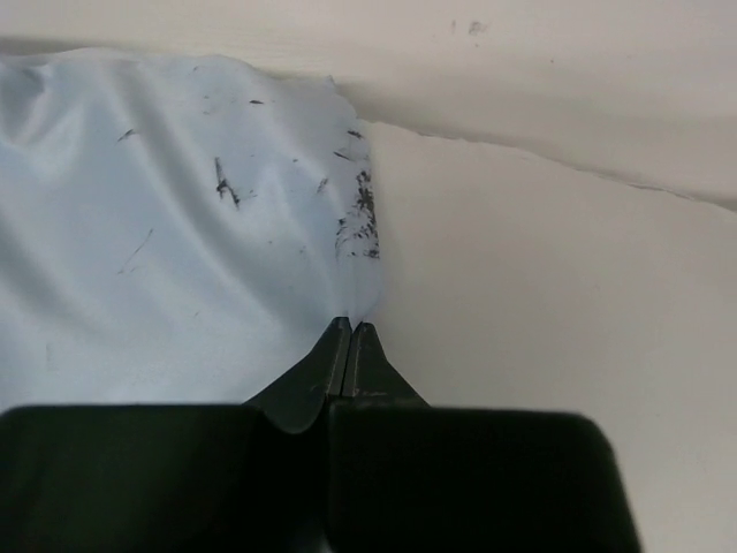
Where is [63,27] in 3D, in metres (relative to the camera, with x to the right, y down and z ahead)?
(-0.189, -0.158, 0.278)

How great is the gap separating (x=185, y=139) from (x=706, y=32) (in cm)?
32.8

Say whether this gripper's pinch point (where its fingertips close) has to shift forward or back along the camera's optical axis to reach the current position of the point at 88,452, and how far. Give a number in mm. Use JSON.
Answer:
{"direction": "back", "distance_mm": 118}

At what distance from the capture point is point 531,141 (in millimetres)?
303

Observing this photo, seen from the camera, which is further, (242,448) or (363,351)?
(363,351)

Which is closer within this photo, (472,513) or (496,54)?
(472,513)

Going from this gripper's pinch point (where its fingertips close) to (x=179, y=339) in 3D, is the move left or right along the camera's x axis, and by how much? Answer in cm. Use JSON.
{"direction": "left", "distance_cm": 7.8}

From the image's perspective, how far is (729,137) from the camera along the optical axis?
12.01 inches

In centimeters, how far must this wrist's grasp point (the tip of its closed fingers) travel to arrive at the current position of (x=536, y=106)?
23.0

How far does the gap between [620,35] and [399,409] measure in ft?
1.127

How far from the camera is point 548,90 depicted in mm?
295

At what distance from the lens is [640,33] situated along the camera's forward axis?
0.288 metres

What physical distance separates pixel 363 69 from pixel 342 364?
0.241m

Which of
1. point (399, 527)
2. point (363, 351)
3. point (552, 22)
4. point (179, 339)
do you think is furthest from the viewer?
point (552, 22)

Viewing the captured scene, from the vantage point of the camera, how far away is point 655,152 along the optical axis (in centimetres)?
30.6

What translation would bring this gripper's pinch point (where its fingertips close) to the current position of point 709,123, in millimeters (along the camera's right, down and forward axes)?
(237, -123, 153)

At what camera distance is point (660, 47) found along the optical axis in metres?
0.291

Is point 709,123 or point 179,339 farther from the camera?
point 709,123

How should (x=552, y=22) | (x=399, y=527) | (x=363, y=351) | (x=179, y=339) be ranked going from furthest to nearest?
(x=552, y=22) > (x=179, y=339) > (x=363, y=351) > (x=399, y=527)

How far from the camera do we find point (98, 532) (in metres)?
0.028

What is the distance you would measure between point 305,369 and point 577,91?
0.286m

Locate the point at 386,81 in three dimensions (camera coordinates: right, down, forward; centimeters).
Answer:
(1.1, -12.9, 29.1)

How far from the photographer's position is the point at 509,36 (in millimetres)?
286

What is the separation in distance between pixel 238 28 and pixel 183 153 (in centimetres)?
11.5

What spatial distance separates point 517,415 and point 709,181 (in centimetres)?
36.6

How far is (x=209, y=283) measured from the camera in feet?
0.666

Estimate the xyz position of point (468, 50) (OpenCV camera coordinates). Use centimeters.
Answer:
(6.3, -14.7, 28.7)
